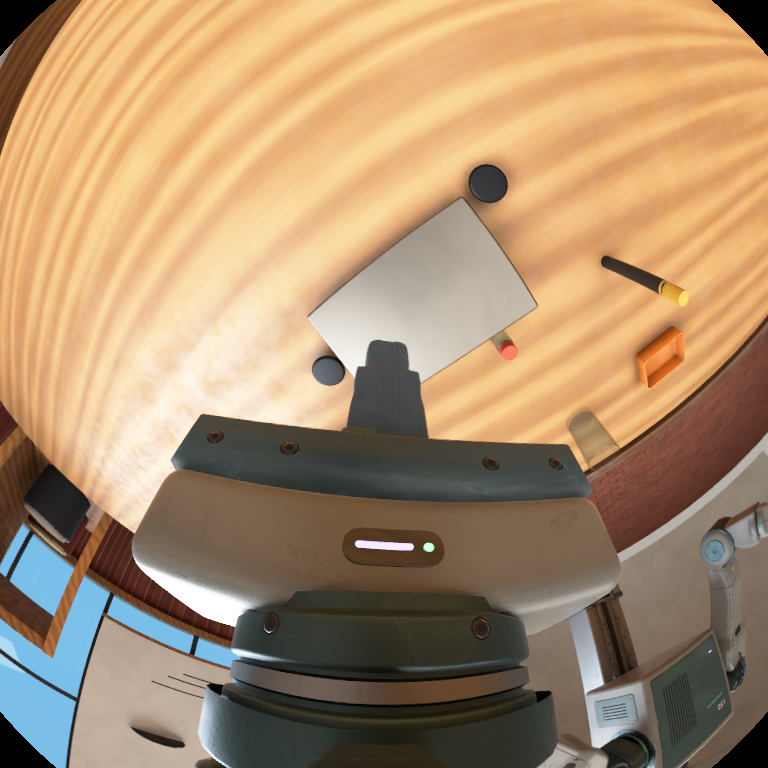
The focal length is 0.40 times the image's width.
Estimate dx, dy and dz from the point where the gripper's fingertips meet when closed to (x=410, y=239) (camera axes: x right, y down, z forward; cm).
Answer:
(2.3, -12.1, 9.9)

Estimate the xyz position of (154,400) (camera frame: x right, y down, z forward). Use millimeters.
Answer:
(-374, 27, 398)

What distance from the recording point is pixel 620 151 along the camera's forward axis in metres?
0.20

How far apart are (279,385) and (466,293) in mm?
254

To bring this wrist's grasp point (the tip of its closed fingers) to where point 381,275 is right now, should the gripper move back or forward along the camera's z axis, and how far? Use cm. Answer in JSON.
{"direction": "forward", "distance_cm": 11.6}

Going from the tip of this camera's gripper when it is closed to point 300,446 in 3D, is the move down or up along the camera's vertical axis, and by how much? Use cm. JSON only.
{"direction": "down", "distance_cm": 3.0}

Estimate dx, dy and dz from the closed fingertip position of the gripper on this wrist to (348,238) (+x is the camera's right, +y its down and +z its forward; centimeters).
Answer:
(-3.7, -13.2, 11.7)

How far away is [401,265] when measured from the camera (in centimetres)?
27.2

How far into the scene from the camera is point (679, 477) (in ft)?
5.75

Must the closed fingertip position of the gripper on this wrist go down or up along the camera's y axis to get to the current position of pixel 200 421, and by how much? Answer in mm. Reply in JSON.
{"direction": "down", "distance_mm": 25}

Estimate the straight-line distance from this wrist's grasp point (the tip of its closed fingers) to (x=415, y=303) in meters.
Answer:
0.14

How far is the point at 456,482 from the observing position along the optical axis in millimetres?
67

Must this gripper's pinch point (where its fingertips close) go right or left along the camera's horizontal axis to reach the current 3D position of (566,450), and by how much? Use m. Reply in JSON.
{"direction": "right", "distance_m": 0.053}

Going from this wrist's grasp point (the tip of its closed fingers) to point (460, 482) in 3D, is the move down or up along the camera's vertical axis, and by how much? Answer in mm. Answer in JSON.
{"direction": "down", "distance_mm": 37}

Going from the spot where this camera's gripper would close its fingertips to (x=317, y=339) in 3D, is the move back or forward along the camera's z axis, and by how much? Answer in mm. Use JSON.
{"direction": "forward", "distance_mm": 179}

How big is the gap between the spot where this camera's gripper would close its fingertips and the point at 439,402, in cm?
24.0

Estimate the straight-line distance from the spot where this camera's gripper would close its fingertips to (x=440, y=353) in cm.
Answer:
14.5

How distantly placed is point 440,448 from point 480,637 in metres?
0.05

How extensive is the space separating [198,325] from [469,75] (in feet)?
1.37

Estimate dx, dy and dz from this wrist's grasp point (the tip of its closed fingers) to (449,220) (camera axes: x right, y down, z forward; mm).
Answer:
(59, -136, 86)
